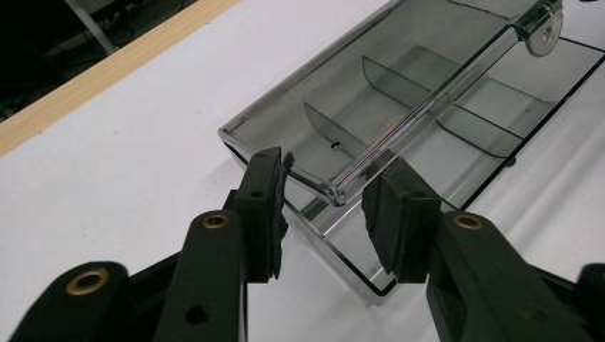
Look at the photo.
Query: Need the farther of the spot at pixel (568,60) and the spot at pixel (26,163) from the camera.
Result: The spot at pixel (26,163).
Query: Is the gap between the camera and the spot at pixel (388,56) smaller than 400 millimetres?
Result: Yes.
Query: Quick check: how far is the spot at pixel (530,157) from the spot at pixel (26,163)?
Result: 396 millimetres.
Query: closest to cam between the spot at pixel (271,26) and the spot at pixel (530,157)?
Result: The spot at pixel (530,157).
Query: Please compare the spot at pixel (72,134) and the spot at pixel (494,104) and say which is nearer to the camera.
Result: The spot at pixel (494,104).
